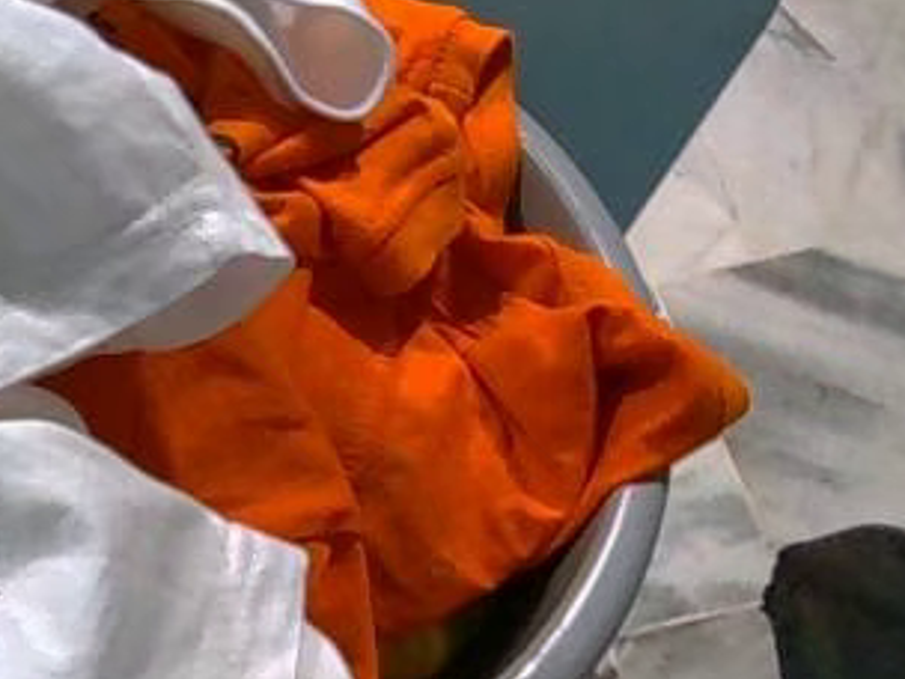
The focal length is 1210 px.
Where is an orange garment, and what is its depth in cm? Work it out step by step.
Location: (427, 367)
Edge pixels: (108, 3), (555, 545)
Size in the image = √((555 − 108)² + (545 − 3)²) = 703 px
True size ≈ 17.1 cm
Distance from the camera = focal length × true size / size in the image = 1210 × 17.1 / 703 = 29.4 cm
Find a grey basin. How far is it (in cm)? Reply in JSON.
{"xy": [564, 623], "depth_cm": 28.1}
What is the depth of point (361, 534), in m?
0.296
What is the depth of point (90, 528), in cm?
20.5
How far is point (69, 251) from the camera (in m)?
0.216
